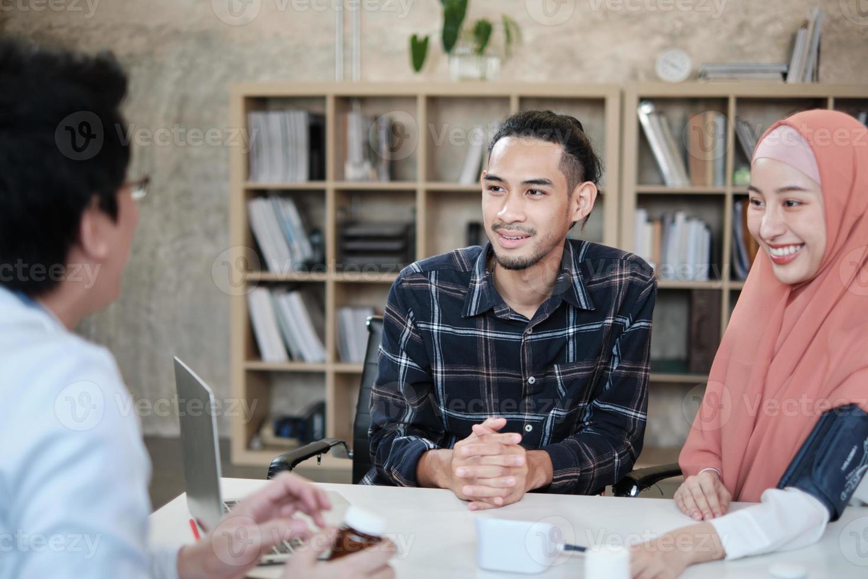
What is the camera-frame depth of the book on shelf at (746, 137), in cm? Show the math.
Edge pixels: (737, 117), (751, 162)
Actual size parallel to the image plane ≈ 21.6 cm
Apparent size = √((751 − 737)² + (162 − 117)²) = 47 px
Focal length ≈ 770 px
Depth = focal length × actual size ÷ apparent size = 770 × 21.6 ÷ 47 = 353.9 cm
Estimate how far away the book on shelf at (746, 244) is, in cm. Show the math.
Edge pixels: (745, 198), (743, 280)
Actual size parallel to the image plane ≈ 38.2 cm
Apparent size = √((745 − 743)² + (280 − 198)²) = 82 px
Depth = focal length × actual size ÷ apparent size = 770 × 38.2 ÷ 82 = 358.7 cm
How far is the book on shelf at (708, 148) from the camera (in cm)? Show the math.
Edge pixels: (707, 110), (706, 186)
Actual size parallel to the image plane ≈ 35.6 cm
Apparent size = √((707 − 706)² + (186 − 110)²) = 76 px
Depth = focal length × actual size ÷ apparent size = 770 × 35.6 ÷ 76 = 360.7 cm
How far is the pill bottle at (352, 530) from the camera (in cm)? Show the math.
Edge pixels: (354, 506), (333, 560)
Actual size parallel to the image plane ≈ 8.6 cm
Apparent size = √((354 − 333)² + (560 − 506)²) = 58 px
Depth = focal length × actual size ÷ apparent size = 770 × 8.6 ÷ 58 = 114.2 cm
